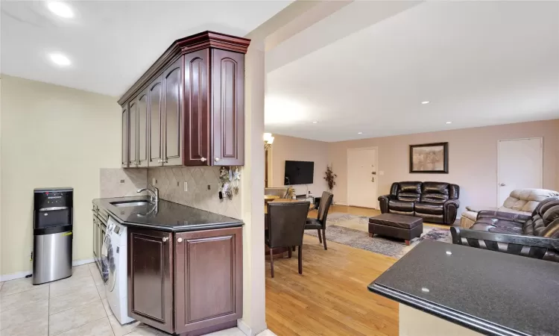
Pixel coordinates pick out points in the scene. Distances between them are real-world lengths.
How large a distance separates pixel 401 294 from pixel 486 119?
20.0 ft

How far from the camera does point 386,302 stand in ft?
7.79

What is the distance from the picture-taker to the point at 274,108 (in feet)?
14.0

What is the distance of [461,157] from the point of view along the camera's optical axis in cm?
632

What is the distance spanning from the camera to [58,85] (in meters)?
3.07

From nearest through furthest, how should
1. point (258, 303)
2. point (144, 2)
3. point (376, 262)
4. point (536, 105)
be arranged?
1. point (144, 2)
2. point (258, 303)
3. point (376, 262)
4. point (536, 105)

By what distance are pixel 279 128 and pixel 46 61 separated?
4.37 meters

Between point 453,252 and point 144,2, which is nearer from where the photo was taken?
point 453,252

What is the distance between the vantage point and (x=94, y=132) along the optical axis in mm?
3354

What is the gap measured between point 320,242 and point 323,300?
1.78 meters

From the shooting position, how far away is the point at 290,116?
15.8 feet

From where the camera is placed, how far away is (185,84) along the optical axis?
193 centimetres

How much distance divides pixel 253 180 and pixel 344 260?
7.53 ft

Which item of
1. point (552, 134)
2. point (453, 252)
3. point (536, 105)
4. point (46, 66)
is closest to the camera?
point (453, 252)

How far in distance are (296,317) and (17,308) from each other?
2555mm

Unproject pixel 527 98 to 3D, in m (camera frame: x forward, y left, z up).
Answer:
(3.70, -3.73, 1.04)

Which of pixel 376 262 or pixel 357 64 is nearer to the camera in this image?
pixel 357 64

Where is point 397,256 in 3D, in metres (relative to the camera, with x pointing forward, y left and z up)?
(3.60, -1.73, -1.29)

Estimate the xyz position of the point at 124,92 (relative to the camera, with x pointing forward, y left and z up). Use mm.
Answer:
(3240, 2040, 998)

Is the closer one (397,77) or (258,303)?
(258,303)

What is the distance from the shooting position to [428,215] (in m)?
5.84

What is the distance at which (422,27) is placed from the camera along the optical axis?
1854 mm

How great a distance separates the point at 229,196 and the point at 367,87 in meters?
2.31
